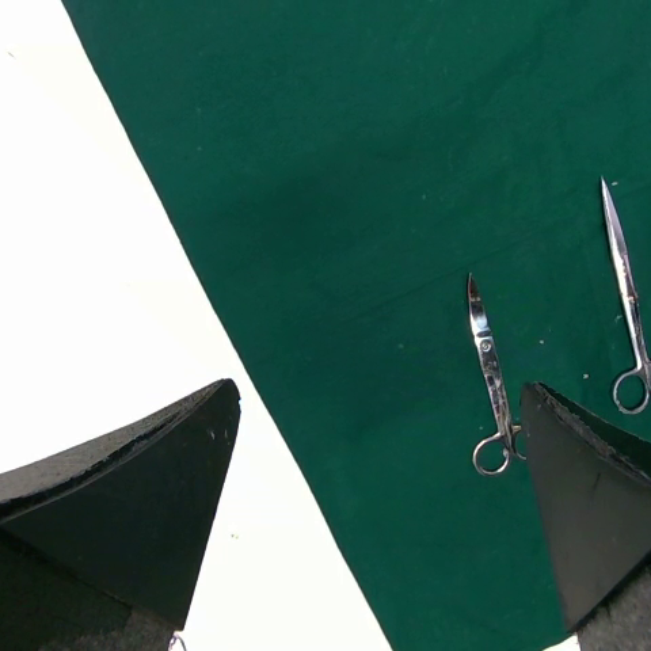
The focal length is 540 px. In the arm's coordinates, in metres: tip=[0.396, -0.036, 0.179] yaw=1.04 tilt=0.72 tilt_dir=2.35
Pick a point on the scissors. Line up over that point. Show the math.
Scissors: pixel (643, 369)
Going straight down, the gripper lands at: (331, 309)
Gap right in the image ≈ 0.204 m
Gap up in the image ≈ -0.046 m
Image right, in the arm's axes = (cos(yaw), sin(yaw)) = (cos(1.04), sin(1.04)) = (0.506, 0.862)
Image up, in the arm's axes = (-sin(yaw), cos(yaw)) = (-0.862, 0.506)
Move = gap right × image right + gap up × image up = 0.204 × (0.506, 0.862) + (-0.046) × (-0.862, 0.506) = (0.143, 0.153) m
New position = tip + move = (0.396, -0.036) + (0.143, 0.153) = (0.539, 0.117) m
Distance to move = √(0.143² + 0.153²) = 0.209 m
Lined up before the move (within 0.02 m)? 0.209 ≥ 0.02, so no
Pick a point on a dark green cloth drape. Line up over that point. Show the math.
Dark green cloth drape: pixel (349, 155)
Going straight down, the gripper lands at: (331, 309)
Gap right in the image ≈ 0.011 m
Gap up in the image ≈ 0.083 m
Image right, in the arm's axes = (cos(yaw), sin(yaw)) = (cos(1.04), sin(1.04)) = (0.506, 0.862)
Image up, in the arm's axes = (-sin(yaw), cos(yaw)) = (-0.862, 0.506)
Move = gap right × image right + gap up × image up = 0.011 × (0.506, 0.862) + 0.083 × (-0.862, 0.506) = (-0.066, 0.051) m
New position = tip + move = (0.396, -0.036) + (-0.066, 0.051) = (0.330, 0.015) m
Distance to move = √((-0.066)² + 0.051²) = 0.083 m
Lined up before the move (within 0.02 m)? 0.083 ≥ 0.02, so no
